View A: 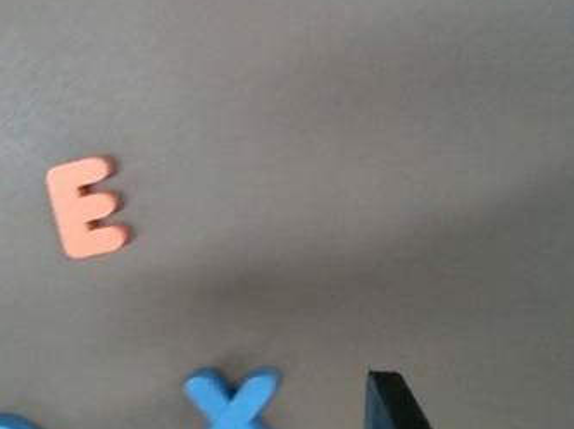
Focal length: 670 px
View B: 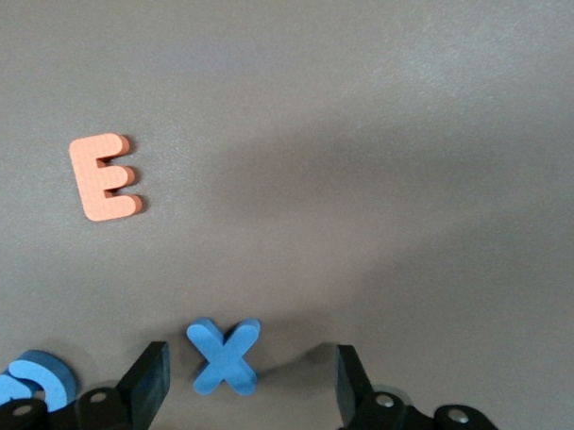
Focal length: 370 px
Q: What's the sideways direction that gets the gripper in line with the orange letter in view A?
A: left
